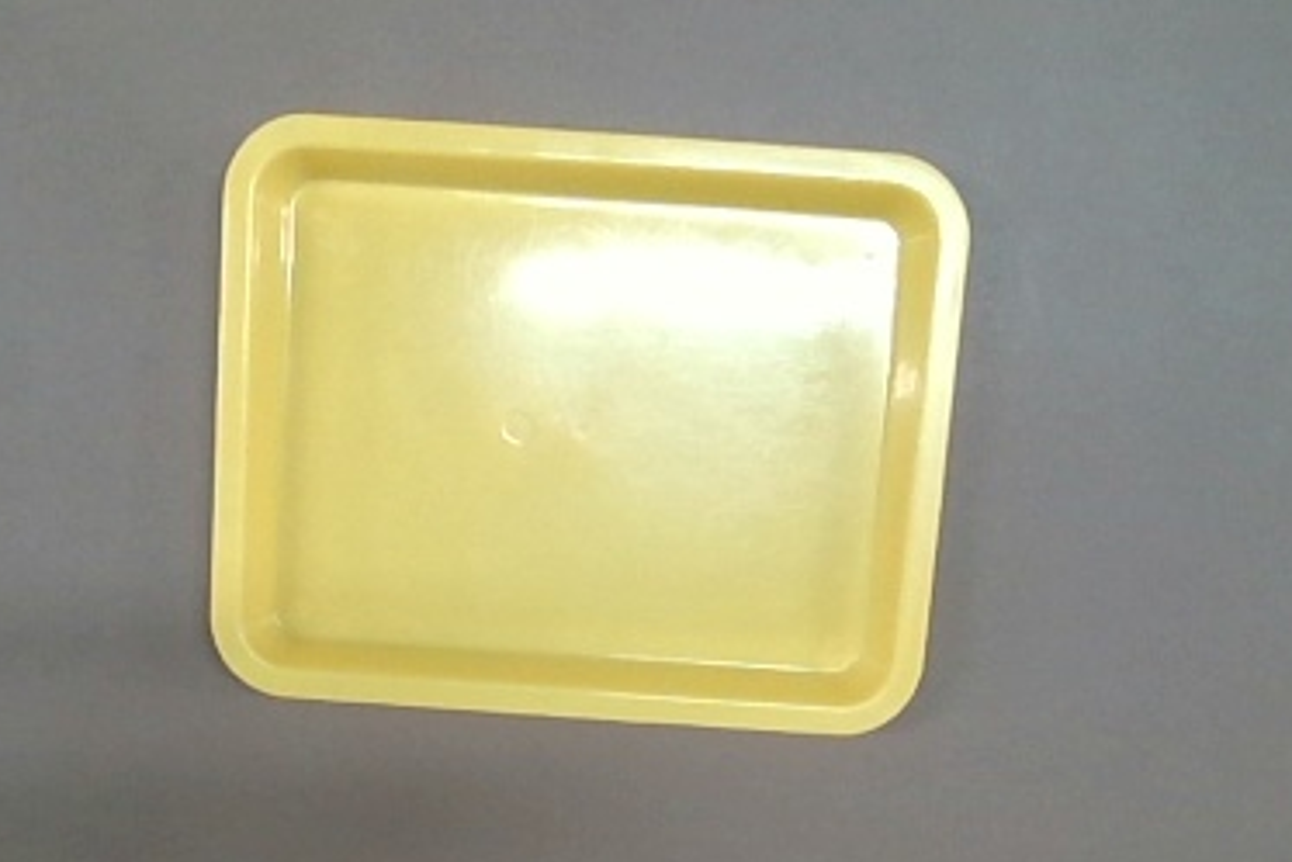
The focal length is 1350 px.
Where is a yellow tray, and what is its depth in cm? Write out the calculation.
Position in the image: (580, 417)
Edge pixels: (218, 400), (944, 450)
Apparent span = sqrt((944 - 218)^2 + (450 - 400)^2) = 728 px
Physical span: about 33.3 cm
Distance from the camera = focal length * physical span / apparent span = 1350 * 33.3 / 728 = 61.8 cm
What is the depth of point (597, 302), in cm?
63.0
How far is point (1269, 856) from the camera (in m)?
0.658
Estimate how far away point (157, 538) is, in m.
0.651
